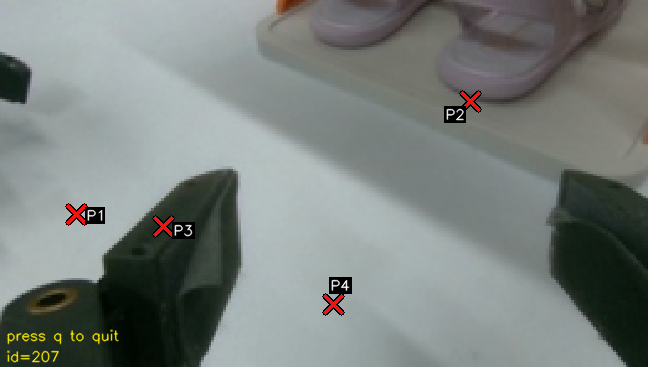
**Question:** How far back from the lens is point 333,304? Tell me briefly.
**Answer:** Roughly 165 mm from the viewpoint.

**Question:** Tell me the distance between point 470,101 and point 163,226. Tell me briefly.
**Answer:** I'd say 184 mm.

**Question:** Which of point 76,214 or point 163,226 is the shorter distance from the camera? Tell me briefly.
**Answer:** Closer: point 163,226

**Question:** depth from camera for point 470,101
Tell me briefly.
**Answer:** I'd say 221 mm.

